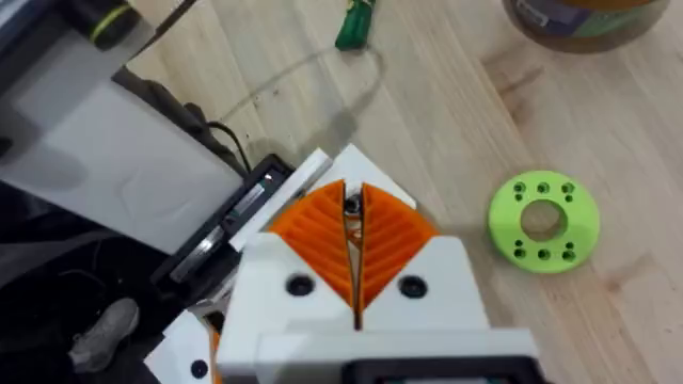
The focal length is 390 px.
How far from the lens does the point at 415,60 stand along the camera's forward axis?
0.39m

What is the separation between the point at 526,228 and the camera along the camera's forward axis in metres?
0.36

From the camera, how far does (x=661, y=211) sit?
33.9 cm

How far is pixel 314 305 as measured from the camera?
0.11m

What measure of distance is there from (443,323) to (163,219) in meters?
0.16

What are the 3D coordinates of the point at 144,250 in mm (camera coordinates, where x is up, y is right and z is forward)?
(-224, -709, 1372)

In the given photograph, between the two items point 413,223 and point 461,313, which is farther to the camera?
point 413,223

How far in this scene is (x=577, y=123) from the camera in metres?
0.36

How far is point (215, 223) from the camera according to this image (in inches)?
8.45

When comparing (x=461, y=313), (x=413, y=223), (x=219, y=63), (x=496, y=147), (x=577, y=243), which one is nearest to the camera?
(x=461, y=313)

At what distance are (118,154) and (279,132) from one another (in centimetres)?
25.0

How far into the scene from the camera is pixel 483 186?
14.58 inches

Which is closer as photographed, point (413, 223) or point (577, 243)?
point (413, 223)

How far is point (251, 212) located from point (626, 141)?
33.7cm

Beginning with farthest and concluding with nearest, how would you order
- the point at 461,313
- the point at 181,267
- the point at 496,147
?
1. the point at 496,147
2. the point at 181,267
3. the point at 461,313

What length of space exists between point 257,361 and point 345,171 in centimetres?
13.8

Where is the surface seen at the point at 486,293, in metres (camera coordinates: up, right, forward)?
(-0.100, 0.130, 0.362)

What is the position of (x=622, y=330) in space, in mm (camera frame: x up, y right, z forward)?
(-125, 239, 337)

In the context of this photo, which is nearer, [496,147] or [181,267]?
[181,267]

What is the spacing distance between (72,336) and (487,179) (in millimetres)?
1573

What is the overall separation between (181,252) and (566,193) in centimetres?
30.9

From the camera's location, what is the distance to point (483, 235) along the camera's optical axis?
36.7 cm

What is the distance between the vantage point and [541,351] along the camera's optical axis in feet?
1.15
